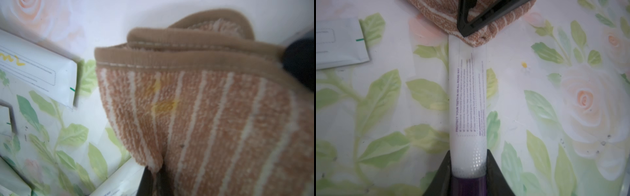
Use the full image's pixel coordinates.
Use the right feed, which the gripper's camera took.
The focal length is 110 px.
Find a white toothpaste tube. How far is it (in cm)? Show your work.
Position in the image: (467, 101)
Opposite edges: (449, 115), (485, 115)
Size in the image = 485 - 449 = 36 px
True size ≈ 3.3 cm
Distance = focal length * true size / size in the image = 110 * 3.3 / 36 = 10.1 cm
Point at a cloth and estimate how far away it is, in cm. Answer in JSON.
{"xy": [477, 30], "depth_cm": 12.0}
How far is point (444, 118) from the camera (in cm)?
10.5
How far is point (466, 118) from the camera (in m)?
0.094
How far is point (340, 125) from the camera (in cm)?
8.9
